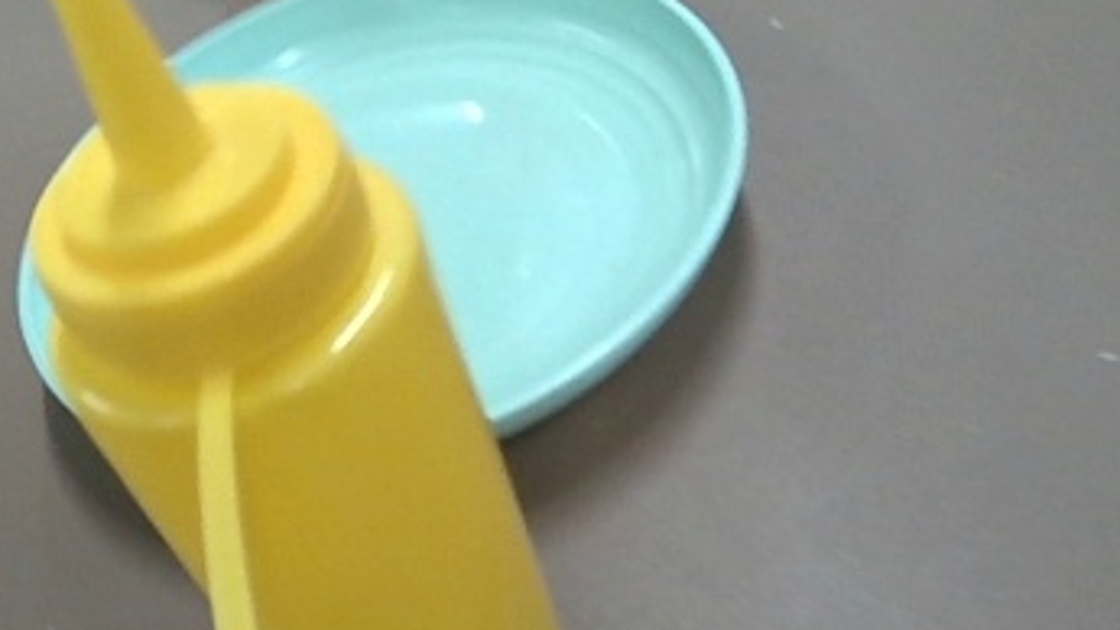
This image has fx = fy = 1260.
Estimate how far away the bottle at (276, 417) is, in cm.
15.4
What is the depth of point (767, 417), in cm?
28.0
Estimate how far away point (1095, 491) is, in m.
0.247
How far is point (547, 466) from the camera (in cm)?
28.8
